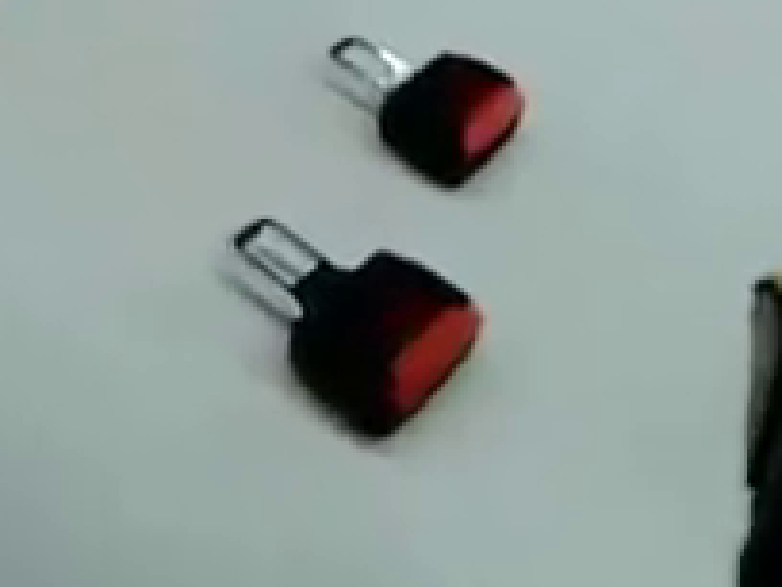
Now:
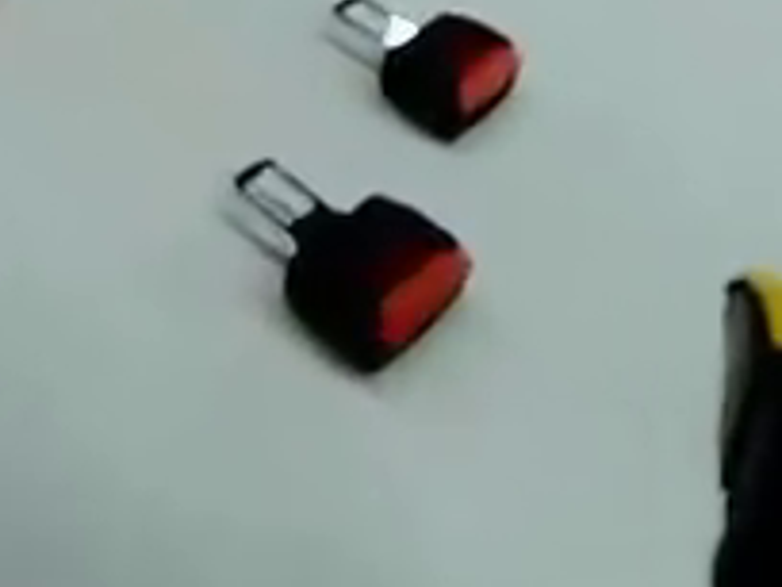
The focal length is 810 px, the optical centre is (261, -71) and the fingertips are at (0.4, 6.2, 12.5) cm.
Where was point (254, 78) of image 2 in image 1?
[248, 125]
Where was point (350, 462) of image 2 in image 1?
[359, 520]
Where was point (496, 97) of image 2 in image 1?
[500, 139]
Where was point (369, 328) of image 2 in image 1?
[379, 391]
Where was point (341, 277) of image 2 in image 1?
[349, 340]
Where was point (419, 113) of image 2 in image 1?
[422, 158]
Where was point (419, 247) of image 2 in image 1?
[428, 304]
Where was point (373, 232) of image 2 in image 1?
[380, 291]
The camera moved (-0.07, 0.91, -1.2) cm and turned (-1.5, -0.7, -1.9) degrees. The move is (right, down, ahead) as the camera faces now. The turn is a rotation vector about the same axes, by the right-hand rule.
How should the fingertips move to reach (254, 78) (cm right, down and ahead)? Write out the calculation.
Match in image 1: (248, 125)
Lens distortion: too large to triangulate
Depth: about 34.6 cm
Right of the camera = (x - centre x) * depth / focal length = (254 - 261) * 34.6 / 810 = -0.3 cm
Down from the camera = (y - centre y) * depth / focal length = (78 - (-71)) * 34.6 / 810 = 6.4 cm
From the fingertips = (right, down, depth) - fingertips = (-0.3, 6.4, 34.6) - (0.4, 6.2, 12.5) = (-0.7, 0.2, 22.1) cm
Would the fingertips close on that exact spot? no
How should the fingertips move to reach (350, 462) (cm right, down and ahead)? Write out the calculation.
Match in image 1: (359, 520)
Lens distortion: too large to triangulate
Depth: about 20.3 cm
Right of the camera: about 2.6 cm
Down from the camera: about 15.9 cm
From the fingertips = (right, down, depth) - fingertips = (2.6, 15.9, 20.3) - (0.4, 6.2, 12.5) = (2.2, 9.7, 7.8) cm
Would the fingertips close on that exact spot? no
